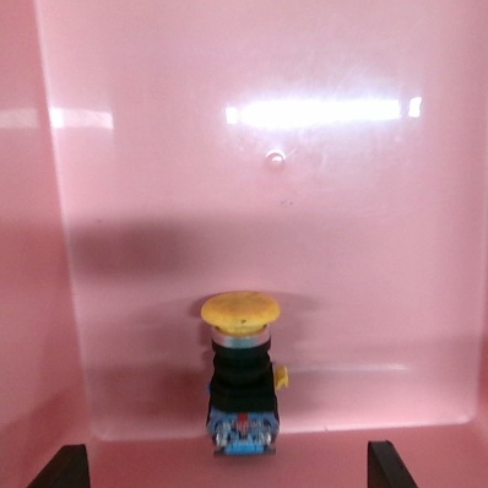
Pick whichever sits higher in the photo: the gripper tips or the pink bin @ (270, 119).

The pink bin @ (270, 119).

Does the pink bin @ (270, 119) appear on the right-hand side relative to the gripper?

Yes.

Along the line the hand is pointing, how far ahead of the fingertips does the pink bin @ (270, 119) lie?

Approximately 81 mm.

